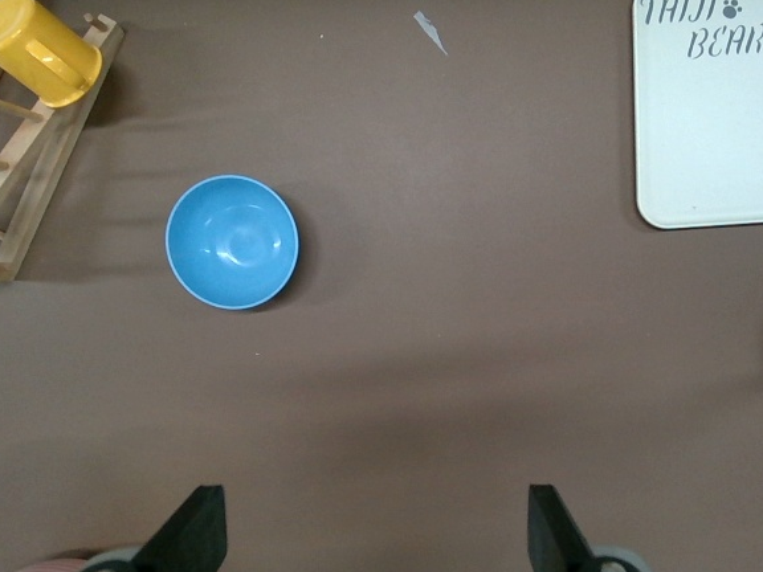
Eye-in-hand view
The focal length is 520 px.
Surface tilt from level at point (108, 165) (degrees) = 0
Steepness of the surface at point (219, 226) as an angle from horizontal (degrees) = 23
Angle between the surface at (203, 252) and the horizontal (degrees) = 37
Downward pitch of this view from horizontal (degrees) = 85
